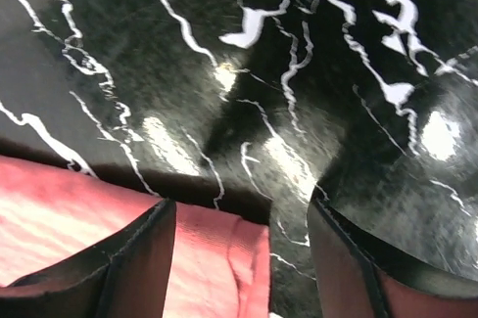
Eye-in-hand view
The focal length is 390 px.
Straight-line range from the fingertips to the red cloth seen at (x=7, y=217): 138 millimeters.
